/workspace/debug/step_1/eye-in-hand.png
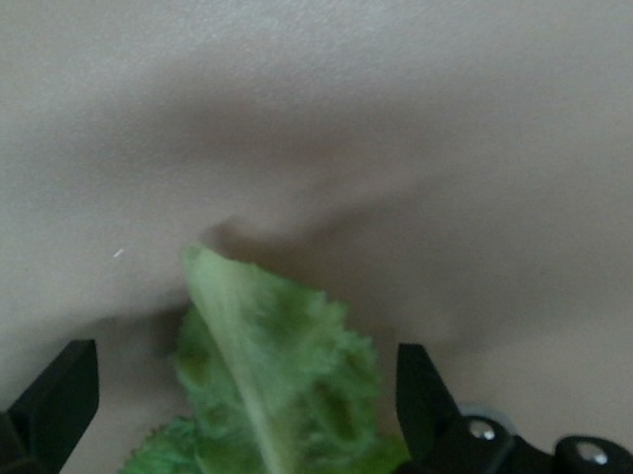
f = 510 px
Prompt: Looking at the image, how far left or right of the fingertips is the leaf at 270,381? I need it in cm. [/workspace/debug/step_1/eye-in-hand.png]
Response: 0.6 centimetres right.

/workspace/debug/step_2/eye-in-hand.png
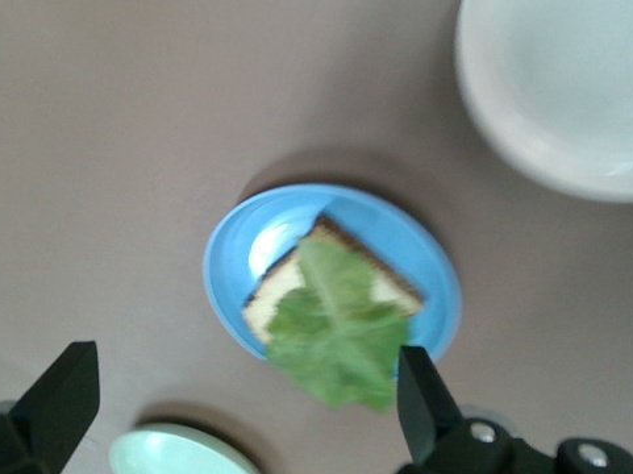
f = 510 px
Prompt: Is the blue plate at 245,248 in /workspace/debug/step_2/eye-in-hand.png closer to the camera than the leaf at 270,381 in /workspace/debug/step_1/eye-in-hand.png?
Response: No.

